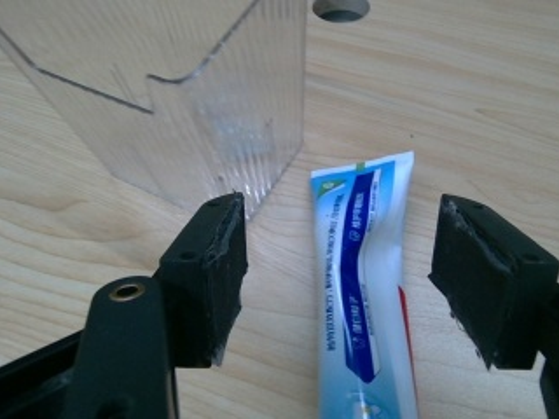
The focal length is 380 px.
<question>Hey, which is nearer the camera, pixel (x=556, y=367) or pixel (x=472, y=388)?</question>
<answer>pixel (x=556, y=367)</answer>
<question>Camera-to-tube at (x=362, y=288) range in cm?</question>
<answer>~15.9 cm</answer>
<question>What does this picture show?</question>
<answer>A black two-fingered gripper is positioned over a pale wooden surface, with a toothpaste-like tube between its fingers and a clear ribbed container nearby.</answer>
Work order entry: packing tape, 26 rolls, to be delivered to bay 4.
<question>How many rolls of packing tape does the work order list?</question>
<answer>The work order lists 26 rolls of packing tape.</answer>
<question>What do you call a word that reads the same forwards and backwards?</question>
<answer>A palindrome</answer>
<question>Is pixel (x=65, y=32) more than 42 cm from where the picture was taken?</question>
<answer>no</answer>
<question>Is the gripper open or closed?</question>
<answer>Open</answer>
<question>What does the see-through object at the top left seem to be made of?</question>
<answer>Clear plastic</answer>
